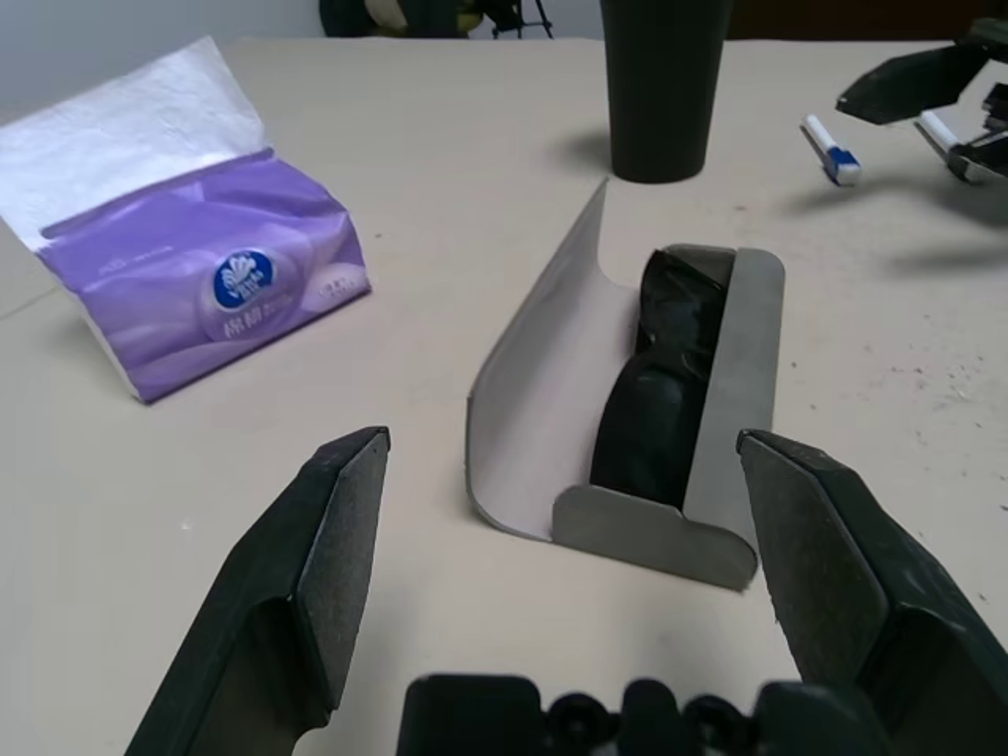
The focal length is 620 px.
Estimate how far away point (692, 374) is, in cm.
20.6
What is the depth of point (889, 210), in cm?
34.1
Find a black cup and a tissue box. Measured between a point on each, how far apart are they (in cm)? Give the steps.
Black cup: at (663, 43), depth ≈ 34.4 cm
Tissue box: at (197, 248), depth ≈ 23.7 cm
Gap across the image ≈ 24.9 cm
Depth gap = 34.4 - 23.7 = 10.7 cm
Total distance = √(gap across the image² + depth gap²) = √(24.9² + 10.7²) = 27.1 cm
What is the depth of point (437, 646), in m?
0.17
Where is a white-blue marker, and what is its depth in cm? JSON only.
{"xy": [841, 166], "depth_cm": 36.2}
